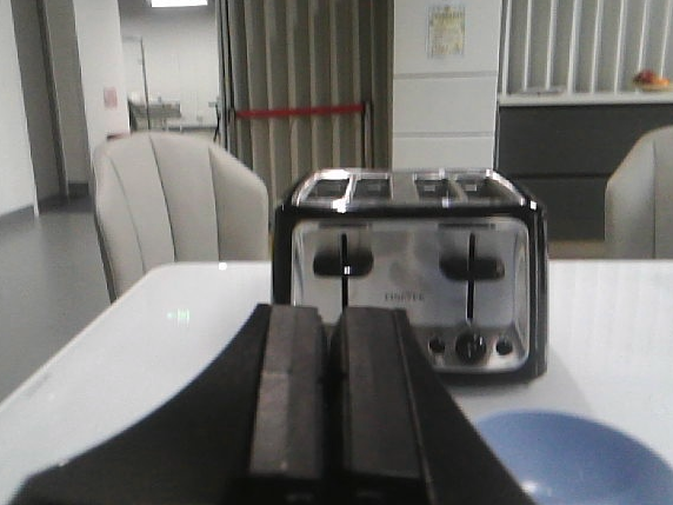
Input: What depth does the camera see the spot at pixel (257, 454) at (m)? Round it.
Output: About 0.07 metres from the camera.
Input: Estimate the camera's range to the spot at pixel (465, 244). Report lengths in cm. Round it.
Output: Roughly 51 centimetres from the viewpoint.
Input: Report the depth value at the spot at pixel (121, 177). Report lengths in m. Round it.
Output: Approximately 1.43 metres.
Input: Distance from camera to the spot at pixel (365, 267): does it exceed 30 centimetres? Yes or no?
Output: yes
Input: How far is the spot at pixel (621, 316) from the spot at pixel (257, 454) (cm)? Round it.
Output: roughly 72 centimetres
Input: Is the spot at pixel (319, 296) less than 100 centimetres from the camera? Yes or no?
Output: yes
